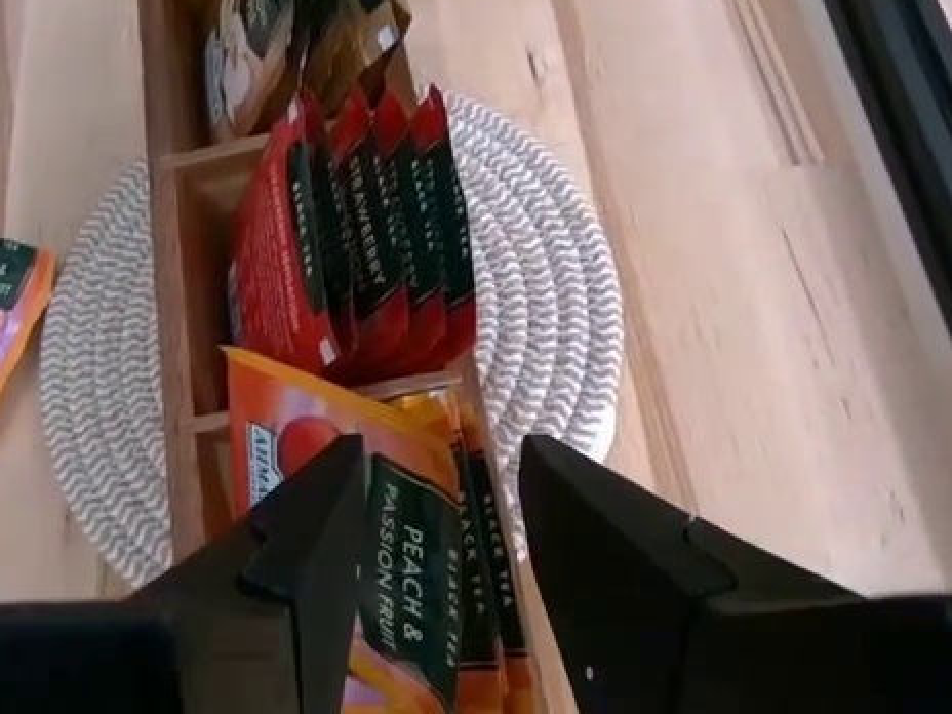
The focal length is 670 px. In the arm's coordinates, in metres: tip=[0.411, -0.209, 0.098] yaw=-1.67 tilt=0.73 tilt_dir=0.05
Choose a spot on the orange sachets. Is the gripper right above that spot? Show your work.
Orange sachets: at (399, 518)
Going straight down, the gripper lands at: (459, 486)
Gap right in the picture ≈ -0.012 m
Gap up in the picture ≈ -0.006 m
Picture right, in the arm's axes = (cos(yaw), sin(yaw)) = (cos(-1.67), sin(-1.67)) = (-0.099, -0.995)
Picture up, in the arm's axes = (-sin(yaw), cos(yaw)) = (0.995, -0.099)
Move = gap right × picture right + gap up × picture up = -0.012 × (-0.099, -0.995) + (-0.006) × (0.995, -0.099) = (-0.005, 0.013) m
Goal = tip + move = (0.411, -0.209) + (-0.005, 0.013) = (0.406, -0.196) m
Distance to move = √((-0.005)² + 0.013²) = 0.014 m
Lined up (within 0.02 m)? 0.014 < 0.02, so yes
